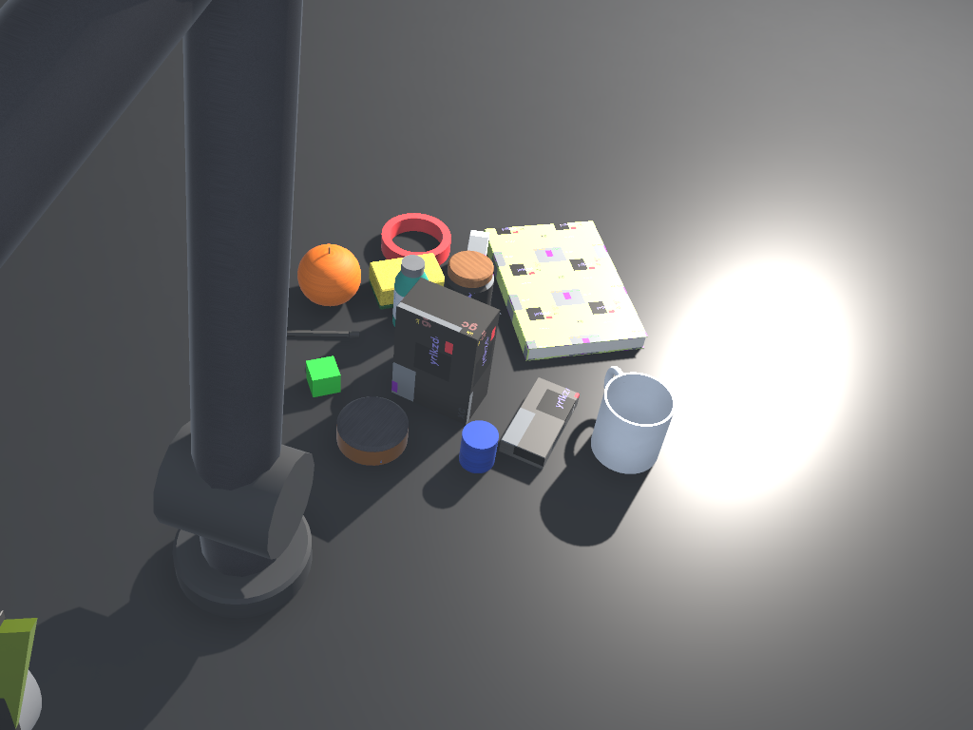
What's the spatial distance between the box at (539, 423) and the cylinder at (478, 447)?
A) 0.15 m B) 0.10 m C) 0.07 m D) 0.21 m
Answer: B
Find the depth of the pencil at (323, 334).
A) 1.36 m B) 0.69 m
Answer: A
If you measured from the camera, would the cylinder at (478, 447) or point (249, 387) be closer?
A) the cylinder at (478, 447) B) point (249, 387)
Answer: B
